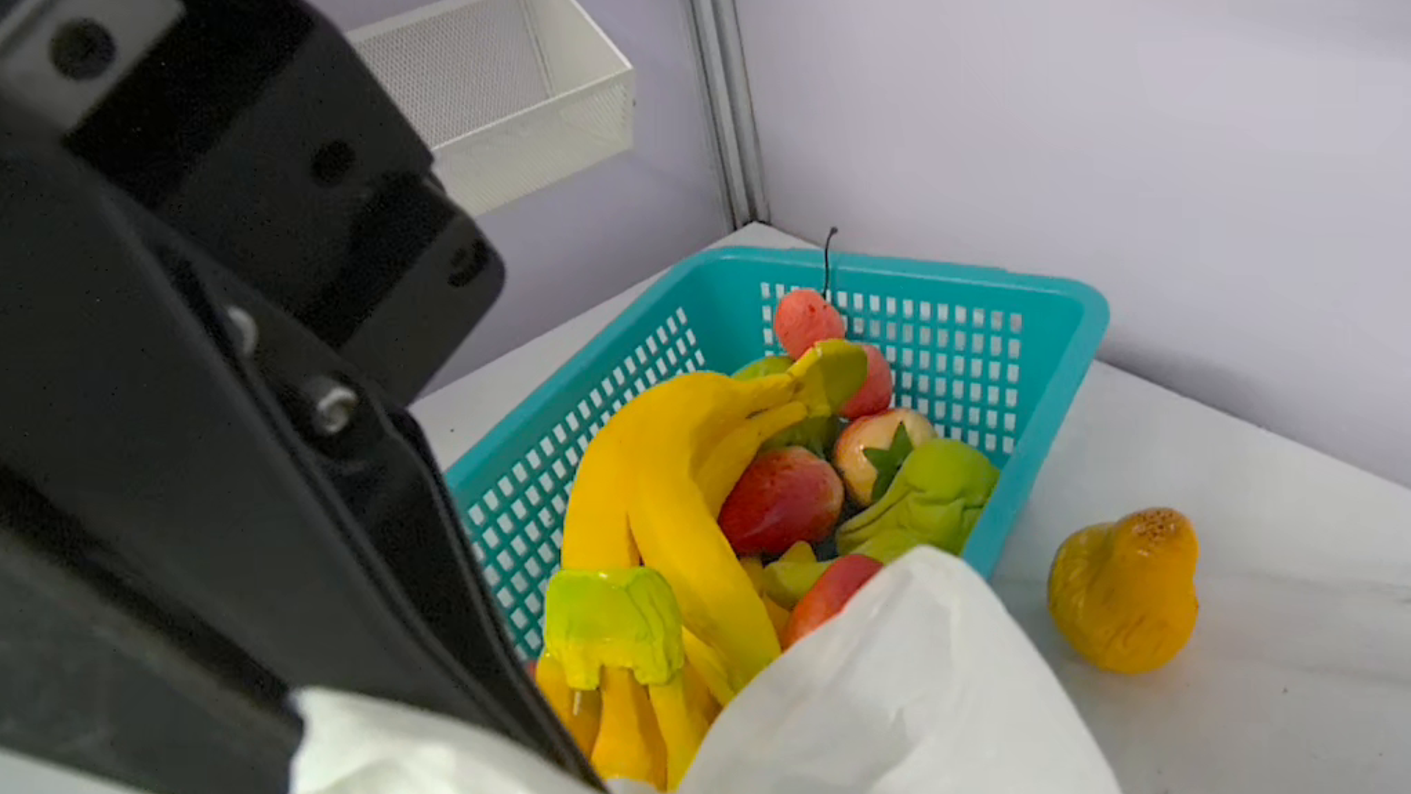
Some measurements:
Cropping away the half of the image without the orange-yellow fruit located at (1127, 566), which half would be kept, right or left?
right

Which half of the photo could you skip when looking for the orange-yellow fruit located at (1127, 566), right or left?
left

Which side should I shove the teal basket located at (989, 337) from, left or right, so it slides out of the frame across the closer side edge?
left

